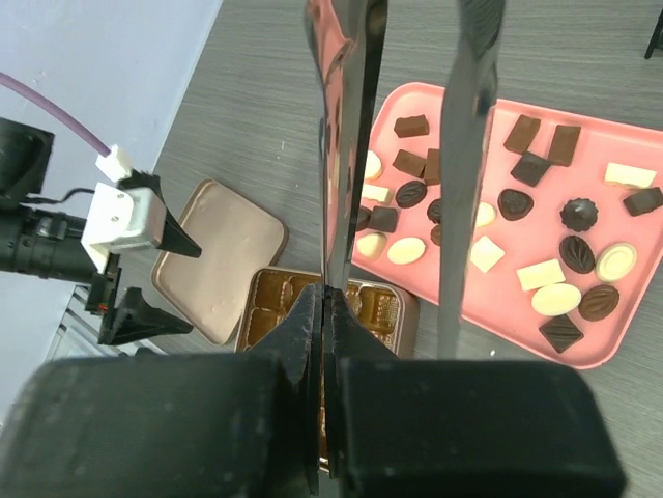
Gust hitting the pink tray at (495, 305) on its outward-facing side: would it move right or left in the photo?
=> left
Which side, right or left, should the arm veer to deliberately nudge the pink tray at (495, 305)?
=> right
